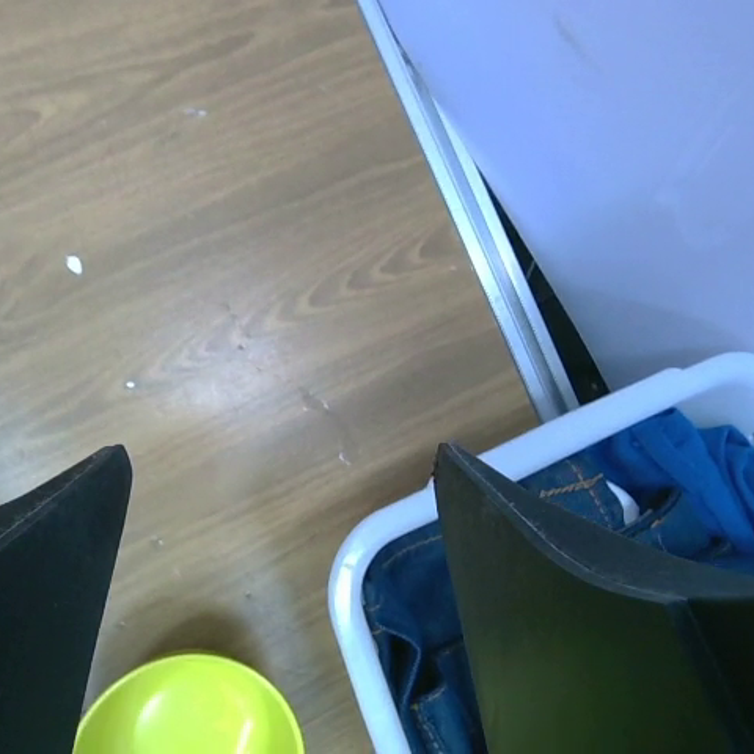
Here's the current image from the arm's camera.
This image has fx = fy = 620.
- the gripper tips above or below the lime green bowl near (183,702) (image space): above
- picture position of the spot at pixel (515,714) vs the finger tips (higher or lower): lower
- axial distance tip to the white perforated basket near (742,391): 11.3 cm
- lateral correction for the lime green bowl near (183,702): left by 6.0 cm
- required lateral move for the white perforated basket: right
